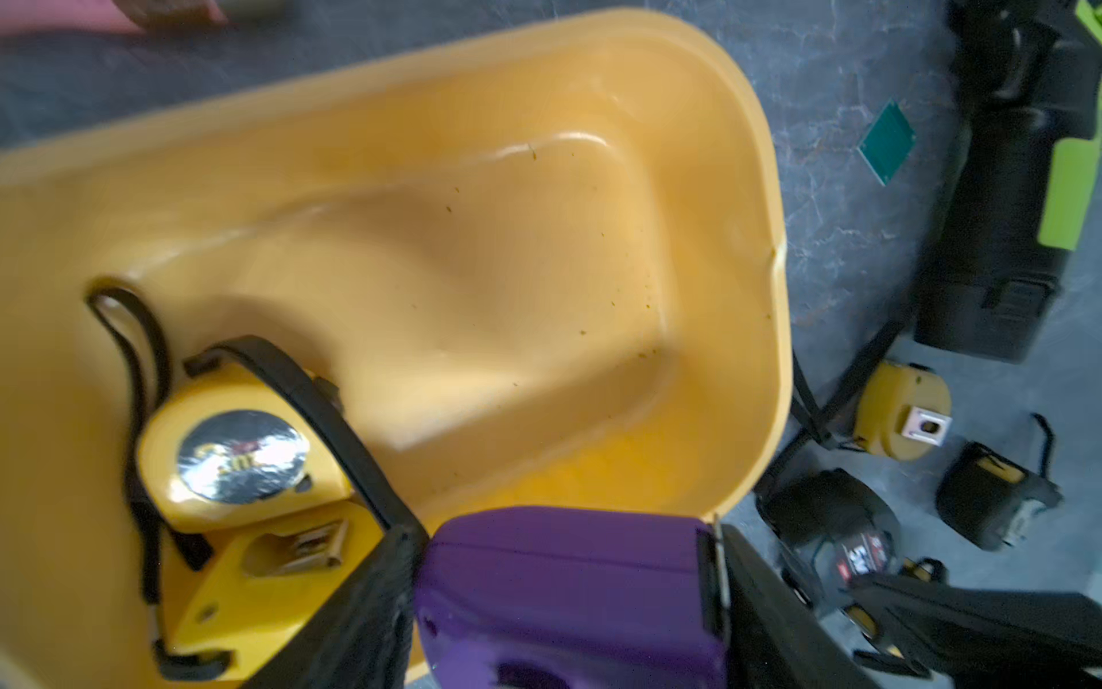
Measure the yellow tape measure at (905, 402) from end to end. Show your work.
Actual size: about 5.7 cm
Opposite edges: (892, 459), (915, 365)
Size in the image = sqrt((915 - 892)^2 + (459 - 365)^2) = 97 px
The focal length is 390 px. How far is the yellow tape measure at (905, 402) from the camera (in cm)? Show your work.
Distance from the camera = focal length * actual size / size in the image = 390 * 5.7 / 97 = 22.9 cm
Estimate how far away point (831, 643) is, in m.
0.06
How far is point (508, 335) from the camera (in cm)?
18.0
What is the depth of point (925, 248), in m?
0.24
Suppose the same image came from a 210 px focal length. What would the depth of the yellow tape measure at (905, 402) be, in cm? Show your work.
Distance from the camera = focal length * actual size / size in the image = 210 * 5.7 / 97 = 12.3 cm
